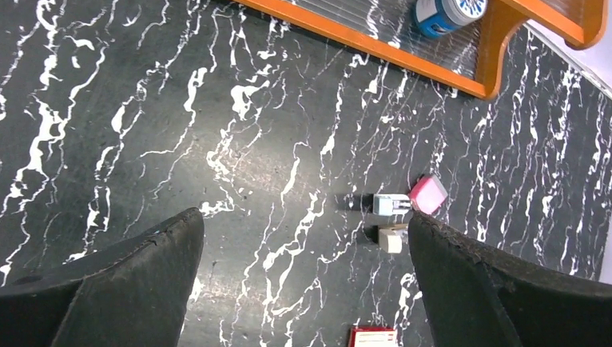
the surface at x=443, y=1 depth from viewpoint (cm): 44.0
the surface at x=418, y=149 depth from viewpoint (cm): 51.4
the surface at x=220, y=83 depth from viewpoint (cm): 39.1
